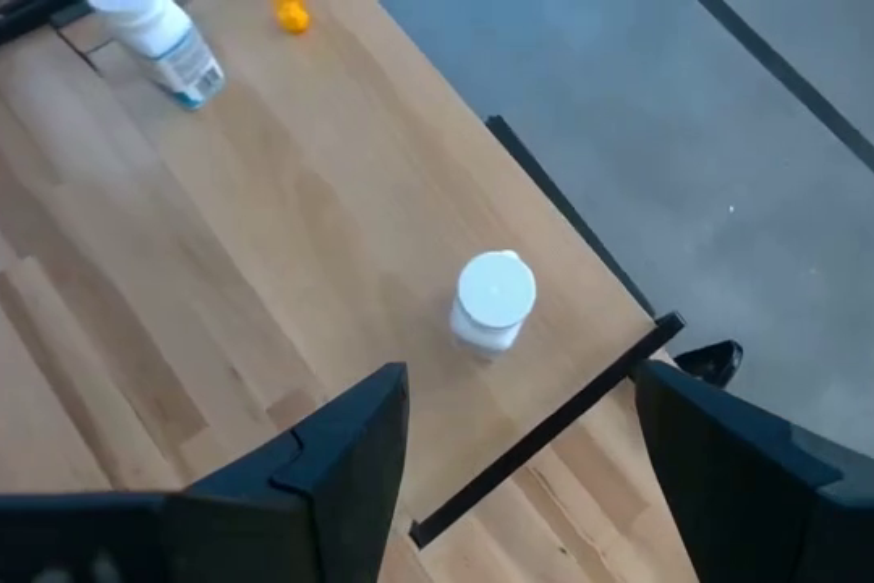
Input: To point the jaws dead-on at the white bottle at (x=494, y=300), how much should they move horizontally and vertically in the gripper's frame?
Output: 5 mm left; 38 mm down.
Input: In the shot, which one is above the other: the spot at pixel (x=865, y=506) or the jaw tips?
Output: The jaw tips.
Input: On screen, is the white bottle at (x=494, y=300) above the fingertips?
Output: Yes.
